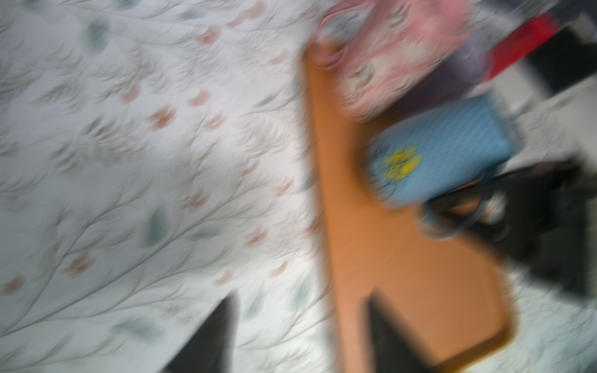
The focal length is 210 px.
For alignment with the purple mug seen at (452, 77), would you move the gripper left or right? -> Right
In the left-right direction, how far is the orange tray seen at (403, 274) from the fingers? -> Right: 0.124 m
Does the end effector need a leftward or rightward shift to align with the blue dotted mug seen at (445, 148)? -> Right
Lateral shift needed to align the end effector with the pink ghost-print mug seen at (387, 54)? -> Right: 0.086 m
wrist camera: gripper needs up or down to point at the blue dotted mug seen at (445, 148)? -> Up
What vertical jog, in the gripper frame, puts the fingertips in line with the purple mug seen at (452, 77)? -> Up: 0.085 m
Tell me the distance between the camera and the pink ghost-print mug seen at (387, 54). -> 0.196 m
